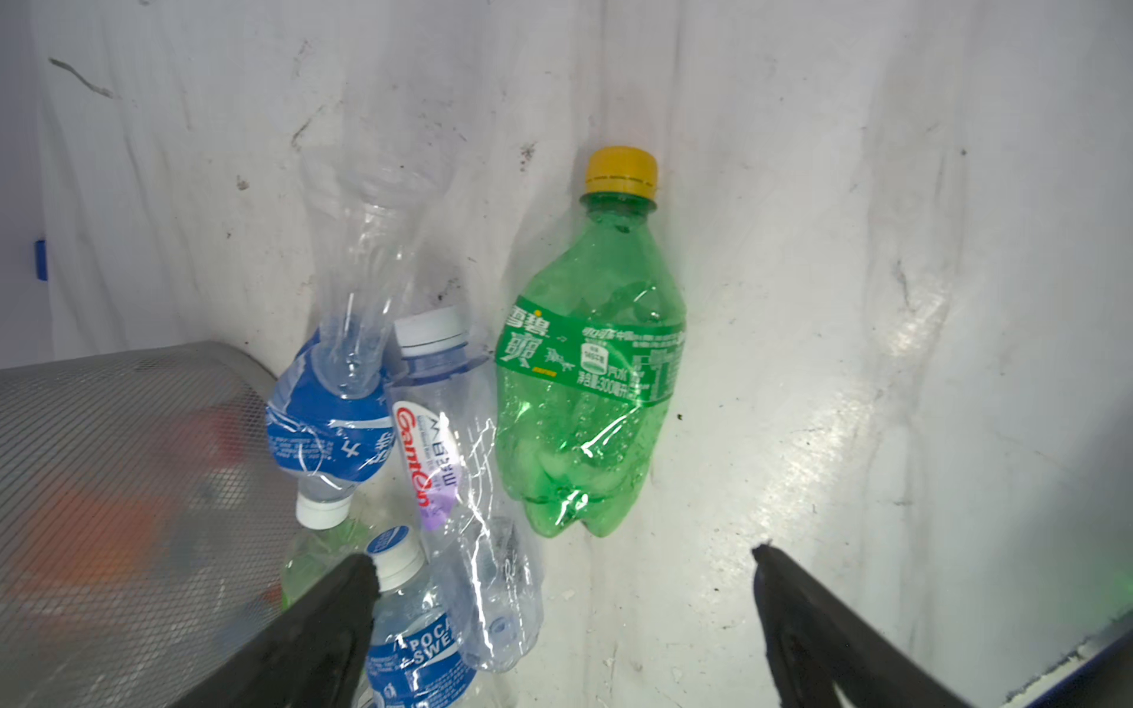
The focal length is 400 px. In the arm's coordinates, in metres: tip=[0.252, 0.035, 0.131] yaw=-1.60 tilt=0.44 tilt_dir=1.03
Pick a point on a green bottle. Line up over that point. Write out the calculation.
Green bottle: at (589, 380)
Spot straight below the gripper: (625, 427)
Error right in the picture ~ -0.016 m
Error up in the picture ~ 0.018 m
Picture right, in the arm's axes = (cos(yaw), sin(yaw)) = (cos(-1.60), sin(-1.60)) = (-0.029, -1.000)
Picture up, in the arm's axes = (-sin(yaw), cos(yaw)) = (1.000, -0.029)
Move = error right * picture right + error up * picture up = -0.016 * (-0.029, -1.000) + 0.018 * (1.000, -0.029) = (0.018, 0.015) m
Goal = tip + move = (0.252, 0.035) + (0.018, 0.015) = (0.270, 0.050) m
Distance to move = sqrt(0.018**2 + 0.015**2) = 0.023 m
Lined up to begin with (within 0.02 m)? 0.023 >= 0.02, so no
